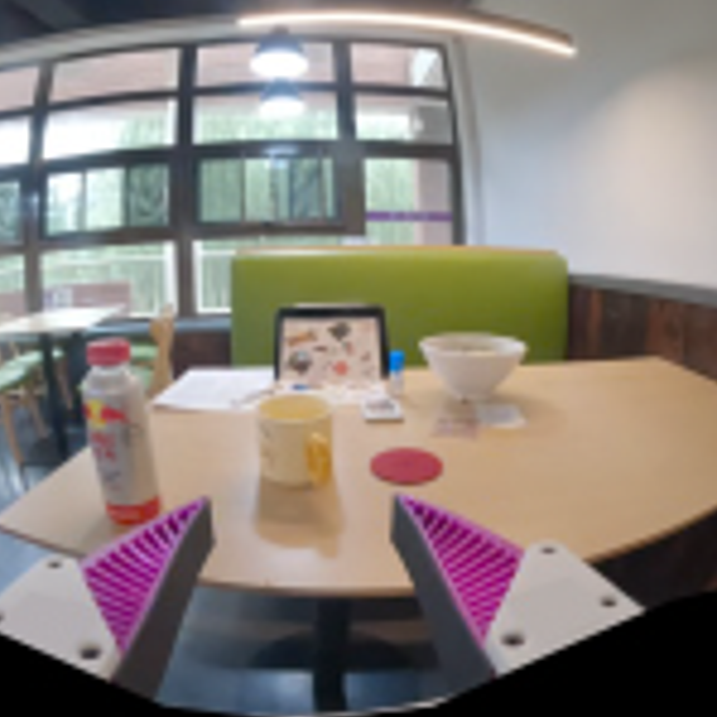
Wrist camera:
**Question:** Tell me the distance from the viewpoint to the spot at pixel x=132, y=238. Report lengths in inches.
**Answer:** Estimated at 110.7in.

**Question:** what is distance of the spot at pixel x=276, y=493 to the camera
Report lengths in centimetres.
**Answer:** 41.8cm, roughly.

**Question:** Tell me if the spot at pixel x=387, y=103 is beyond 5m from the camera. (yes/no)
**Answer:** No

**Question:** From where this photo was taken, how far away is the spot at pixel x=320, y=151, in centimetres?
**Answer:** 311.8cm.

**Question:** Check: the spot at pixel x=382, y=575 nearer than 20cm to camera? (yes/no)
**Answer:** No

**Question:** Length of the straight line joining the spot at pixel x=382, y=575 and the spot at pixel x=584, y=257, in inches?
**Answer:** The distance is about 76.6in.

